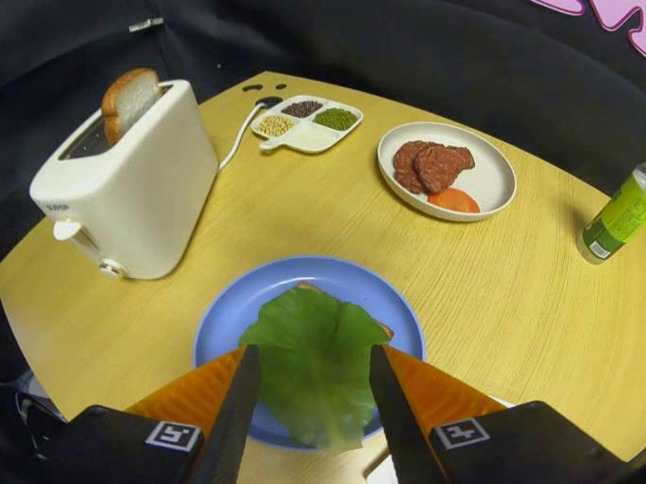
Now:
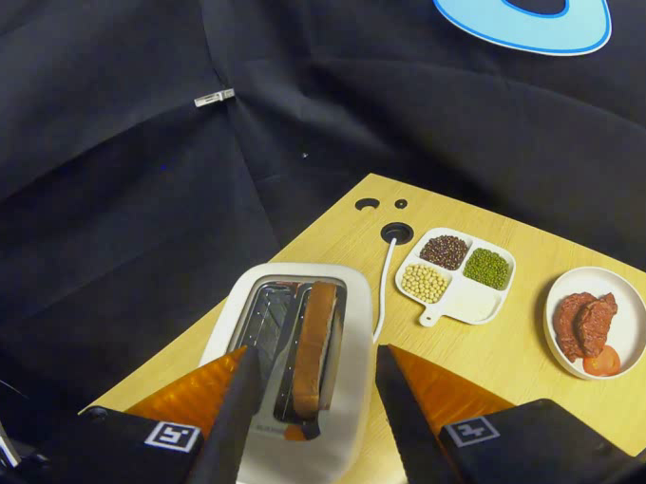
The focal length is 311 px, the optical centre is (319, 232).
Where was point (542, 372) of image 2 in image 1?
[378, 201]
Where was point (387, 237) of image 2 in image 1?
[258, 104]
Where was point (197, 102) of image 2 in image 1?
[131, 28]
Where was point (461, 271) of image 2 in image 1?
[309, 119]
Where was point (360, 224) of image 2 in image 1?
[242, 99]
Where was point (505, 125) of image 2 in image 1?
[366, 19]
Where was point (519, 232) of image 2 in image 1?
[381, 104]
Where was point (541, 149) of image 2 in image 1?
[398, 35]
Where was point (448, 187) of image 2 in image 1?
[327, 77]
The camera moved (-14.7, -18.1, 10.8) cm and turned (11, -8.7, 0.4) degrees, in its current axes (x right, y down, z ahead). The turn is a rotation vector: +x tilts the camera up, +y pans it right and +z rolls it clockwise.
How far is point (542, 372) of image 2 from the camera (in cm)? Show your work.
In image 1: (378, 201)
Lens distortion: too large to triangulate
Depth by eye: about 27.5 cm
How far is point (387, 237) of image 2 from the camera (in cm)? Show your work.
In image 1: (258, 104)
Lens distortion: too large to triangulate
Depth by eye: about 51.7 cm
